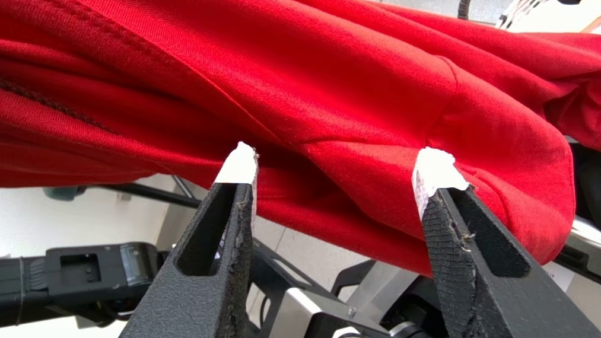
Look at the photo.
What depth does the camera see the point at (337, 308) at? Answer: It's about 474 mm away.
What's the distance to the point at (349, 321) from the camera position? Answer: Its depth is about 454 mm.
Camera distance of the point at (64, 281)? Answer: It's about 419 mm away.
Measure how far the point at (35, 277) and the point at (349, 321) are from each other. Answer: My estimate is 347 mm.
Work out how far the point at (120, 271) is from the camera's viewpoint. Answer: About 462 mm.
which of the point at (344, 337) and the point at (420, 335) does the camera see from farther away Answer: The point at (420, 335) lies farther out.
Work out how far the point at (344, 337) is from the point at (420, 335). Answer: My estimate is 137 mm.
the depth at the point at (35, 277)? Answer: 403 mm from the camera.
